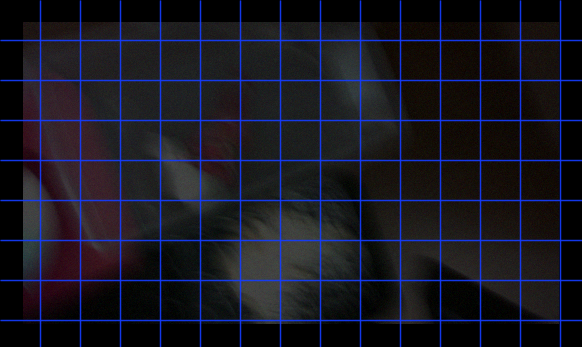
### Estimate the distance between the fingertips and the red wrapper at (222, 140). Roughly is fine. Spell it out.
Twenty-five centimetres.

